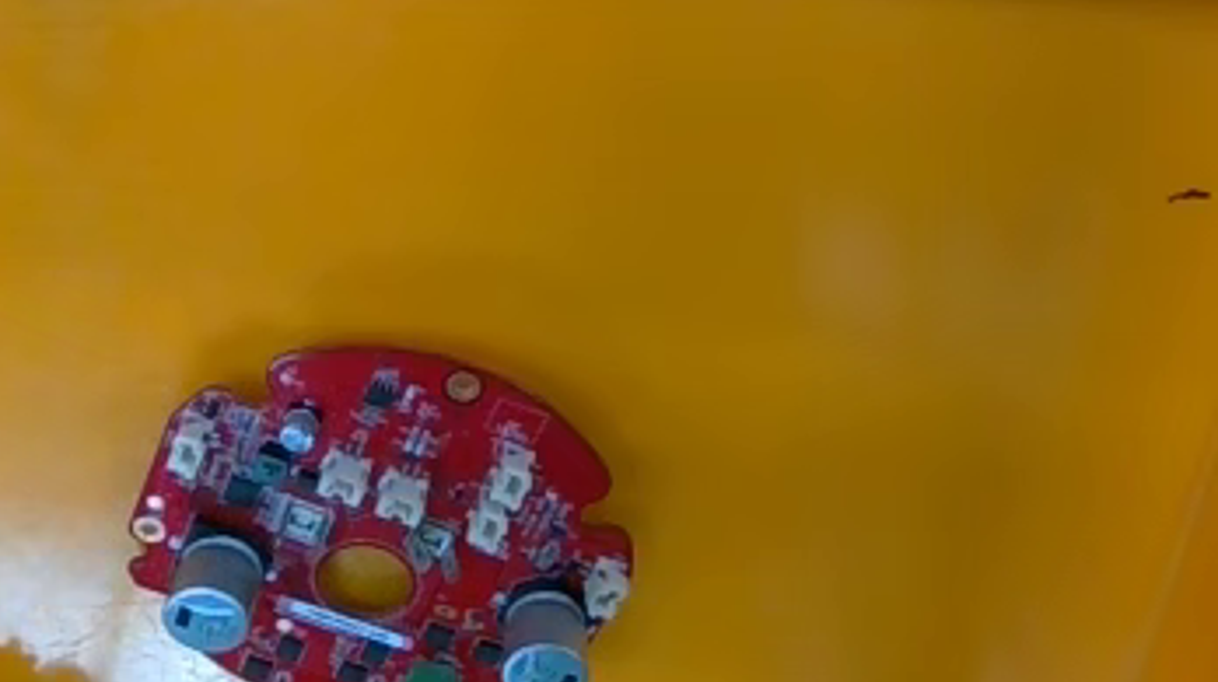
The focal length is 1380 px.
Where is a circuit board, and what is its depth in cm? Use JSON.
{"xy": [379, 526], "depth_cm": 25.4}
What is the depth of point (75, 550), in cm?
26.7
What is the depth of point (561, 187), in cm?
24.3
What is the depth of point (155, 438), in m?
0.26
